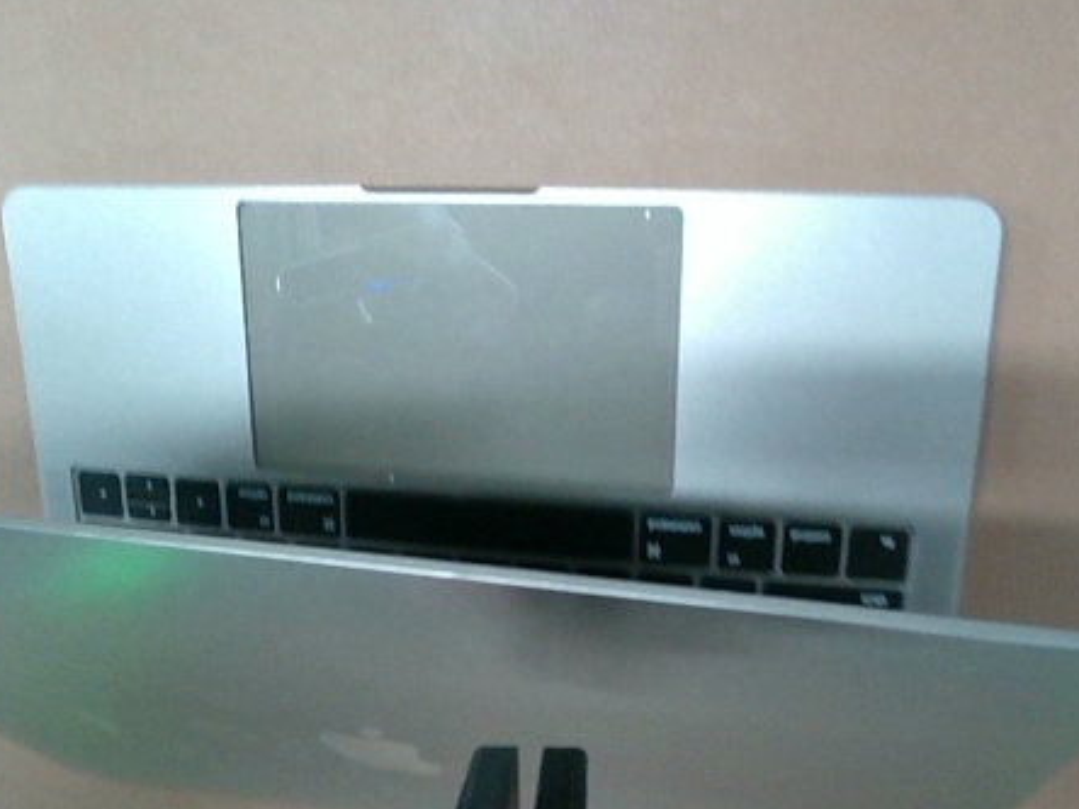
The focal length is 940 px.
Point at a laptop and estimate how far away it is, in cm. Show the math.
Position in the image: (633, 385)
Edges: (20, 328), (979, 408)
Span in the image = sqrt((979 - 20)^2 + (408 - 328)^2) = 962 px
Real span: about 30.4 cm
Distance from the camera = focal length * real span / span in the image = 940 * 30.4 / 962 = 29.7 cm
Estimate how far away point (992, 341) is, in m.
0.26
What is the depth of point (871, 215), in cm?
25.3
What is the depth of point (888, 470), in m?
0.27
